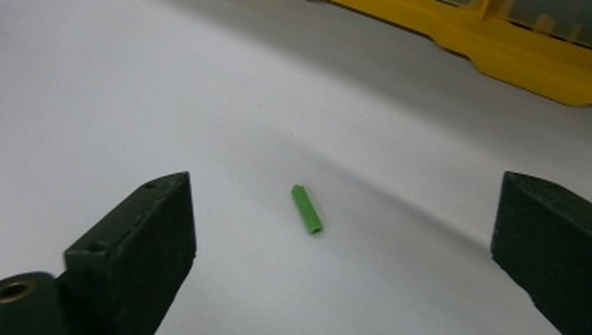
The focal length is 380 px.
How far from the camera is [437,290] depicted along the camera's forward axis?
15.3cm

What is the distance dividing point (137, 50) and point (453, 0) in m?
0.197

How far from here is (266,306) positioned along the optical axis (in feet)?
0.530

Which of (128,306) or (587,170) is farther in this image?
(587,170)

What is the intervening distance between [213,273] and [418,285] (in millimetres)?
91

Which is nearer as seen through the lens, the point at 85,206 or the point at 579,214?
the point at 579,214

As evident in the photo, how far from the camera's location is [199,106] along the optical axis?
0.221 m

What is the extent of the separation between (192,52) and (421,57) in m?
0.143

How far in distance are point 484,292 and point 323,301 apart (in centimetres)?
6.6

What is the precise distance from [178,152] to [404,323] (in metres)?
0.141

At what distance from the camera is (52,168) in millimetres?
215

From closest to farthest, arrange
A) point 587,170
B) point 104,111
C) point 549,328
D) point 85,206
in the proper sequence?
point 549,328
point 587,170
point 85,206
point 104,111

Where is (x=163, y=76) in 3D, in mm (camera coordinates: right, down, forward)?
(-83, -57, 237)

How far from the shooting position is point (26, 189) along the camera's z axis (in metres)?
0.211

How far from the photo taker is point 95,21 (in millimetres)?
274

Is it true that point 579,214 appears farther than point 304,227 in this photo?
No

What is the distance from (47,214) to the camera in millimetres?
201

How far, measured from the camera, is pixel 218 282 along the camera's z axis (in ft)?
0.557

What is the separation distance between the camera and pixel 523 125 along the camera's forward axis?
0.183m

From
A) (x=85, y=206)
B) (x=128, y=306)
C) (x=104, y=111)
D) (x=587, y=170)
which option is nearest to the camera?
(x=128, y=306)

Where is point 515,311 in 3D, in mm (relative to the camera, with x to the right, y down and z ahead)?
(87, 57, 145)

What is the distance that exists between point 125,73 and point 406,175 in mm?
186

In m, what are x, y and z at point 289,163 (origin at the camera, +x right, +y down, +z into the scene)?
(-0.003, -0.002, 0.193)
